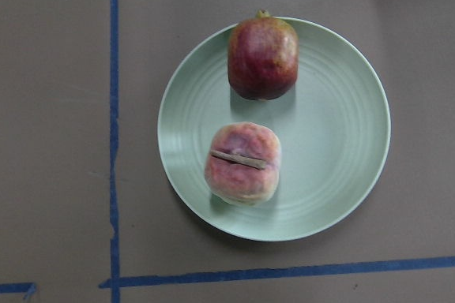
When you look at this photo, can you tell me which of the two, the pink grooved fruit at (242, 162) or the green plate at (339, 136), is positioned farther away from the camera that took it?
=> green plate
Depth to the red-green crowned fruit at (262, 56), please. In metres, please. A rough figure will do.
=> 0.33
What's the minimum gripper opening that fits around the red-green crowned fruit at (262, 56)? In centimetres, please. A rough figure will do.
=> 7
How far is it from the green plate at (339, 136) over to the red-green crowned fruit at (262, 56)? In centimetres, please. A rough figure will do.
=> 12
